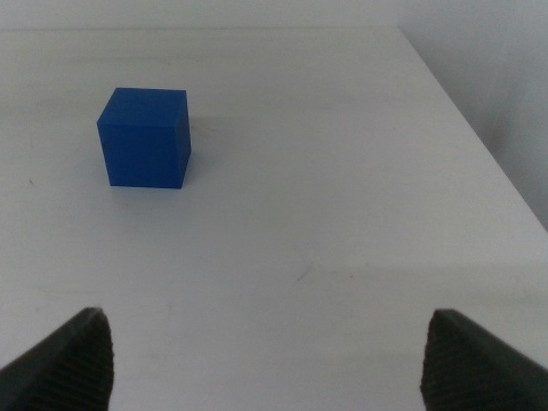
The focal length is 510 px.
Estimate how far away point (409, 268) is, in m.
0.31
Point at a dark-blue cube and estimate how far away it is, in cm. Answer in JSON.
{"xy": [143, 138], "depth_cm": 34.1}
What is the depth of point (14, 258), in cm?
31.6
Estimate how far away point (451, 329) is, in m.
0.10
